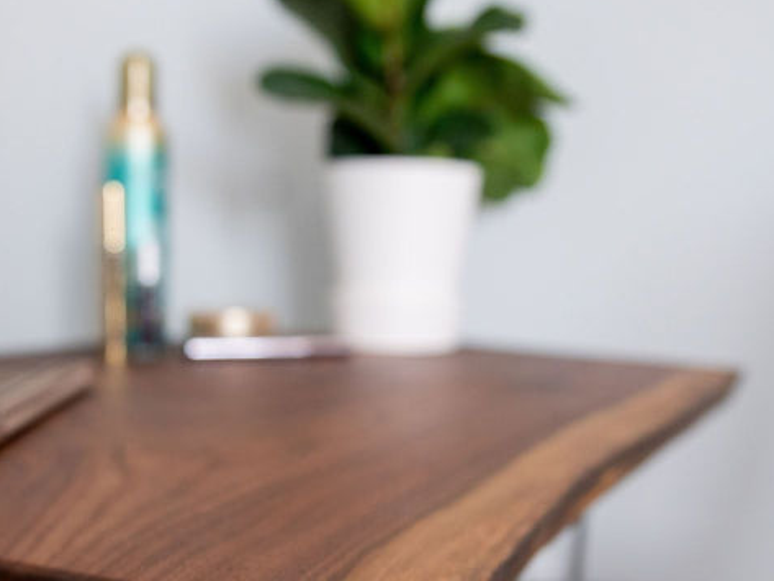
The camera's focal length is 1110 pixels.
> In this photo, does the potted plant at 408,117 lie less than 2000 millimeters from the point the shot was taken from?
Yes
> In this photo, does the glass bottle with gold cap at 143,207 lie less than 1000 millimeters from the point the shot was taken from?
Yes
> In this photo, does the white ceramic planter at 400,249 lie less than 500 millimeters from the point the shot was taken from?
No
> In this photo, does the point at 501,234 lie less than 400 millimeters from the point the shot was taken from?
No
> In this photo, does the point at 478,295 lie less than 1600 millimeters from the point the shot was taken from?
Yes
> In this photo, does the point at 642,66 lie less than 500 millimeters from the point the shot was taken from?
No
